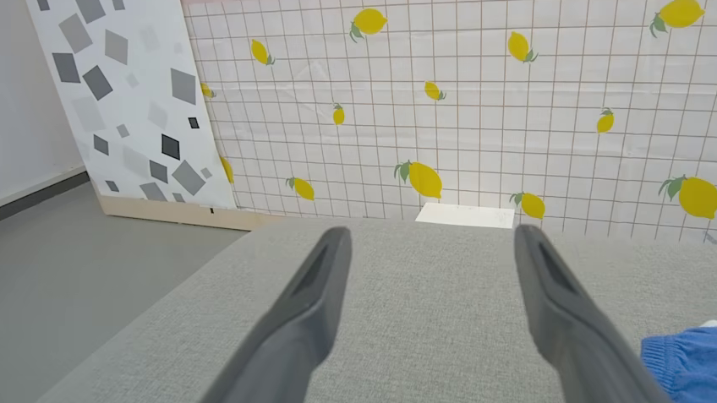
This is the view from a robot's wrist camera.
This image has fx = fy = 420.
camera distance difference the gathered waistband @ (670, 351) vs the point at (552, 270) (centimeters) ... 15.2
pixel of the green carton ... not in this picture
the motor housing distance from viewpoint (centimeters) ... can't see any motor housing
